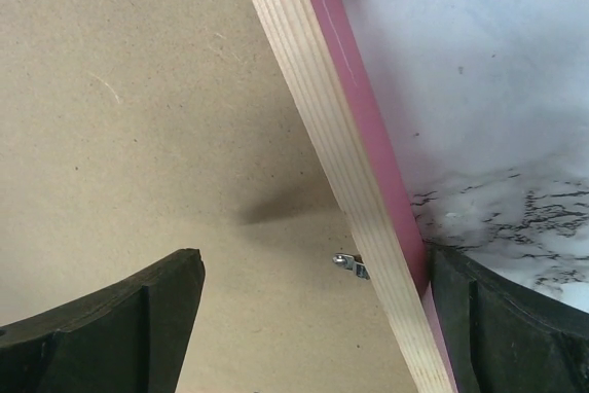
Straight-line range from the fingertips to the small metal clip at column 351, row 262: 2.4 centimeters.
